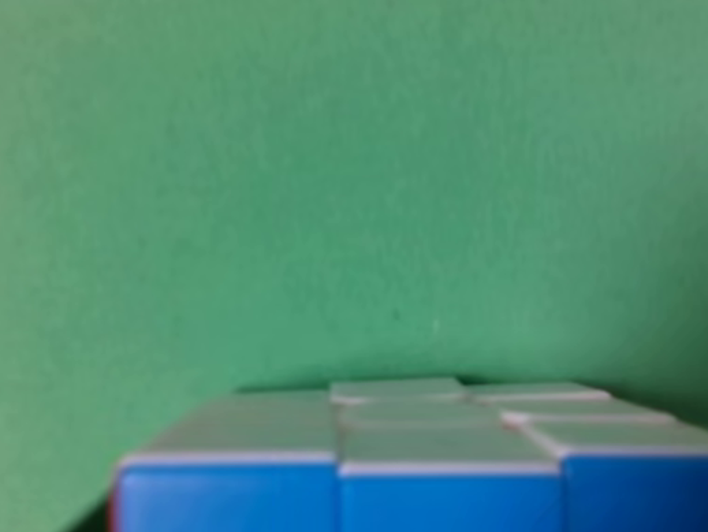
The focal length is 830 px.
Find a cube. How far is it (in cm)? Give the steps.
Position in the image: (451, 527)
Edges: (341, 527), (561, 527)
Apparent size = 561 − 341 = 220 px
Real size ≈ 1.9 cm
Distance from the camera = focal length × real size ÷ apparent size = 830 × 1.9 ÷ 220 = 7.2 cm
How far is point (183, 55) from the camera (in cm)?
12.1
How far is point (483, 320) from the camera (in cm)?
12.5
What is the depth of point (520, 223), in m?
0.124
